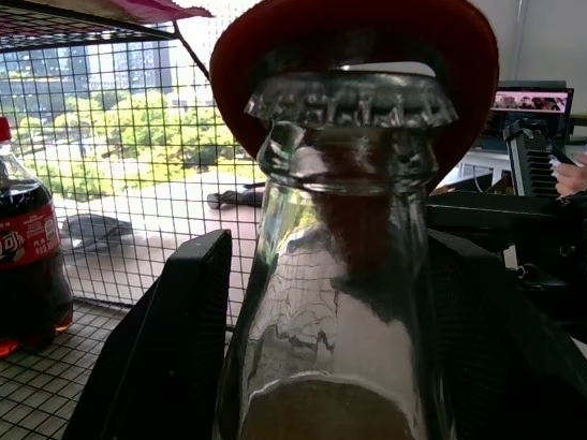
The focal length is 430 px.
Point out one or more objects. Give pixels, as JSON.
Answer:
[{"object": "metal cap", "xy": [351, 98]}, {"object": "opener", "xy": [357, 37]}]

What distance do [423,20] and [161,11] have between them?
0.190 m

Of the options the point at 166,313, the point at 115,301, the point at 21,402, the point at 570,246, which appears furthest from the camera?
the point at 115,301

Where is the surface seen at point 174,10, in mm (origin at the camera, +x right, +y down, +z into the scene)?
(-62, -109, 215)

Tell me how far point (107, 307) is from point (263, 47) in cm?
32.6

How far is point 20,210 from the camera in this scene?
0.255 m

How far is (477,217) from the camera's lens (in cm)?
12.9

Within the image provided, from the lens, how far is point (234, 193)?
631 mm

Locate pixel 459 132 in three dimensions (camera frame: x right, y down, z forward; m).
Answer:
(0.030, -0.016, 0.078)

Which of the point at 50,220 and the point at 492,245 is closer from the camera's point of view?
the point at 492,245

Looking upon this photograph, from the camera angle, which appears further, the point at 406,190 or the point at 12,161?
the point at 12,161

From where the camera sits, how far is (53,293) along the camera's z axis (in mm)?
286

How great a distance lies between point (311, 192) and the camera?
0.074 metres

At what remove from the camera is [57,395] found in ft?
0.816

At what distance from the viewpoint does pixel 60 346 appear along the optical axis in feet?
0.967

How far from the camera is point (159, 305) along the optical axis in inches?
2.79

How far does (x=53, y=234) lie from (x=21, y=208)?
0.102 feet

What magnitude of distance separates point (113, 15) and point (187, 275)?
192 millimetres
